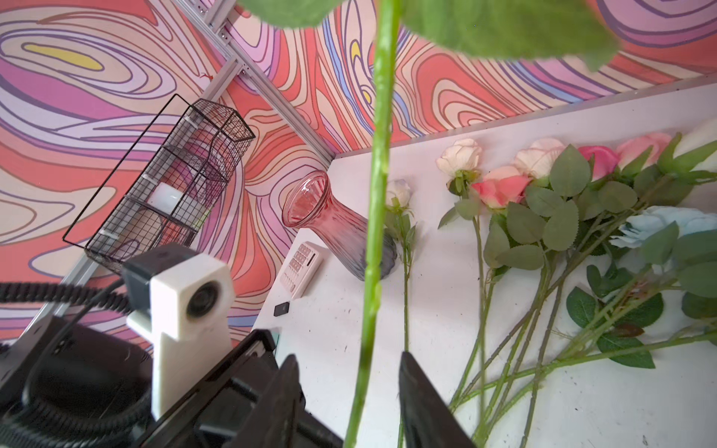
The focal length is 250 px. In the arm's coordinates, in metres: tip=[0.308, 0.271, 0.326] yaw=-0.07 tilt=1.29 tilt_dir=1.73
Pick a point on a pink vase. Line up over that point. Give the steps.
Pink vase: pixel (329, 221)
Spot straight below the gripper: (512, 430)
Offset right in the image ≈ -0.126 m
Offset up in the image ≈ 0.238 m
Image right, in the arm's axes = (cos(yaw), sin(yaw)) = (cos(-0.07), sin(-0.07)) = (0.998, -0.070)
Image up, in the arm's axes = (-sin(yaw), cos(yaw)) = (0.070, 0.998)
Move = offset right × image right + offset up × image up = -0.126 × (0.998, -0.070) + 0.238 × (0.070, 0.998) = (-0.109, 0.246) m
New position = tip + move = (0.308, 0.271) + (-0.109, 0.246) = (0.199, 0.517) m
Distance to move = √((-0.109)² + 0.246²) = 0.269 m
Lined up to begin with (within 0.02 m)? 0.269 ≥ 0.02, so no
